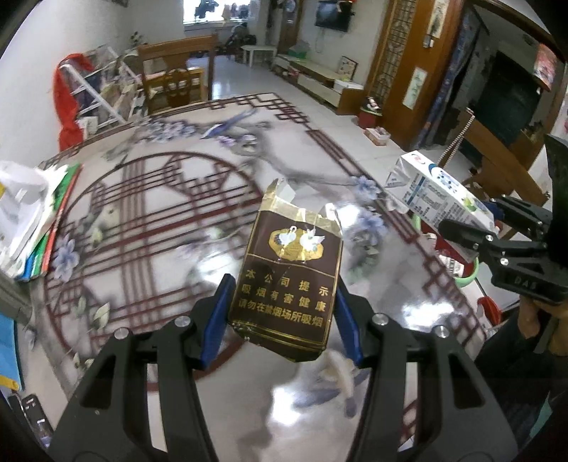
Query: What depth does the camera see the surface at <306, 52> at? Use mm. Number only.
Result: 2841
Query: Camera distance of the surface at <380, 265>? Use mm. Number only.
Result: 300
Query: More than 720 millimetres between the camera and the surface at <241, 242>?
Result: no
